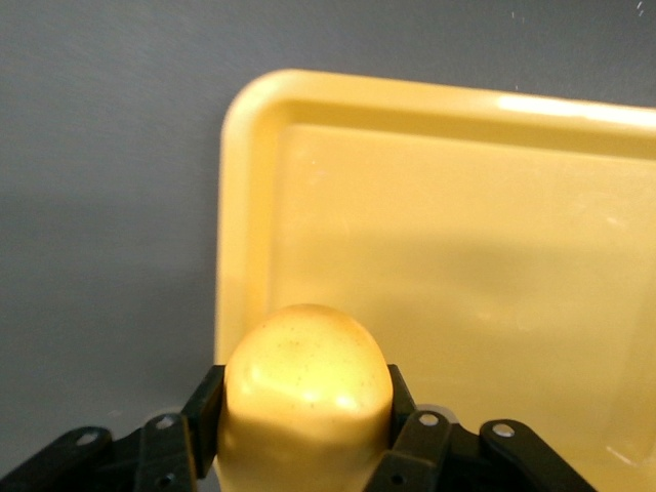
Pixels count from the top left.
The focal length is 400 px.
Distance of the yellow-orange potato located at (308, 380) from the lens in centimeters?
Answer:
11.7 cm
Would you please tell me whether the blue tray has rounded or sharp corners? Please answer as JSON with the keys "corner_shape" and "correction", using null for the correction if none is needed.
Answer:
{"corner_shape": "rounded", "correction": "The tray is yellow, not blue."}
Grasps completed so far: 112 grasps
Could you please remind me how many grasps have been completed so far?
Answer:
So far, 112 grasps have been completed.
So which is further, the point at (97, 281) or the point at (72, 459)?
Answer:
the point at (97, 281)
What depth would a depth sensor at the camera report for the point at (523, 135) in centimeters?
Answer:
22.0 cm
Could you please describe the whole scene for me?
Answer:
A black gripper at the bottom of the view has a smooth, rounded yellow-orange object between its fingers. Behind it, a shallow yellow tray with a raised rim lies on a dark grey surface. No other items can be seen in the visible part of the tray.
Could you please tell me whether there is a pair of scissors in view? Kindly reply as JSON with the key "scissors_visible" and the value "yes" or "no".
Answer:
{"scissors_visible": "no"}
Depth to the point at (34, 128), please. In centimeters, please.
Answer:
22.9 cm
